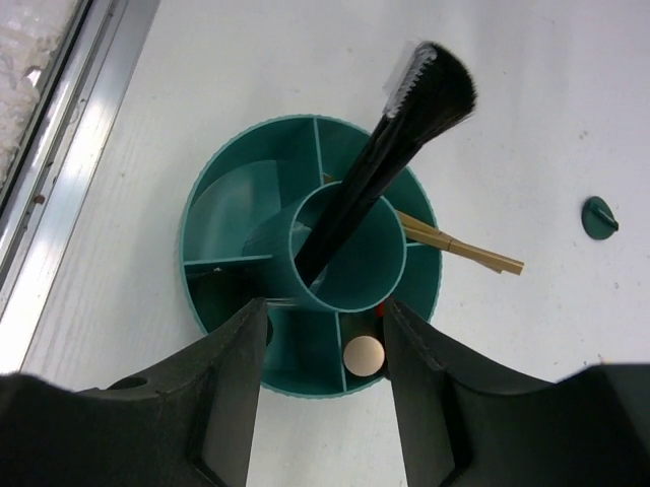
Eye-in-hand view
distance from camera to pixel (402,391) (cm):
11
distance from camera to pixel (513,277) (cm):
39
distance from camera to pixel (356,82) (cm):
34
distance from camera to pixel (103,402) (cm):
4
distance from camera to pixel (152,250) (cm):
26
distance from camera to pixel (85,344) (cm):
24
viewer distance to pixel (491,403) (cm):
5
